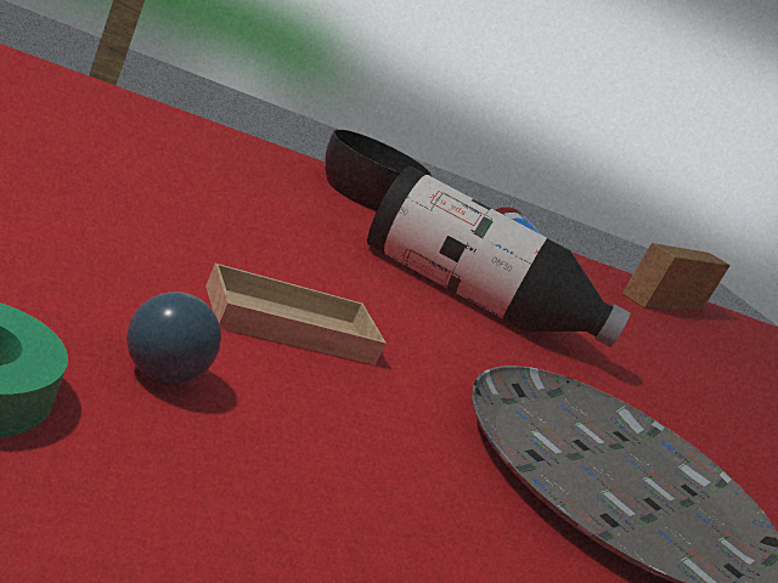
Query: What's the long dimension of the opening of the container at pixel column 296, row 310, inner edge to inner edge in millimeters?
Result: ~91 millimeters
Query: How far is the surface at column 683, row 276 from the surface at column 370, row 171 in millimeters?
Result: ~384 millimeters
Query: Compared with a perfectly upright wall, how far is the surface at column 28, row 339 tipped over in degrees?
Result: ~90°
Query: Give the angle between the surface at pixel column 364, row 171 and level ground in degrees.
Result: ~85°
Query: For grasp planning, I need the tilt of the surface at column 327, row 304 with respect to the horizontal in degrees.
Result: ~90°
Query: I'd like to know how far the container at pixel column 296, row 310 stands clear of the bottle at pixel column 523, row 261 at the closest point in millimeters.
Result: ~130 millimeters
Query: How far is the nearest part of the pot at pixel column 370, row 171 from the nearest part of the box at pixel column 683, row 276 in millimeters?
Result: ~255 millimeters
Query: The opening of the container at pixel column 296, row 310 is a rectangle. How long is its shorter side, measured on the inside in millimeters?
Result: ~43 millimeters
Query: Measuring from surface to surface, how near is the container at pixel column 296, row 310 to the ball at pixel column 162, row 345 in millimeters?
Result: ~48 millimeters
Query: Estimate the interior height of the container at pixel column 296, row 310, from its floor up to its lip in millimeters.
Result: ~13 millimeters
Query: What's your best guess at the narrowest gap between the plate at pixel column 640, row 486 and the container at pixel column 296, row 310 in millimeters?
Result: ~55 millimeters
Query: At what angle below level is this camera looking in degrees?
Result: ~19°
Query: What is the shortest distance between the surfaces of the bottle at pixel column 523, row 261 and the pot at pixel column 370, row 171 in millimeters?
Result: ~57 millimeters
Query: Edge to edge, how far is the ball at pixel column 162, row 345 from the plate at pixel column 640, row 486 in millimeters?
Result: ~145 millimeters
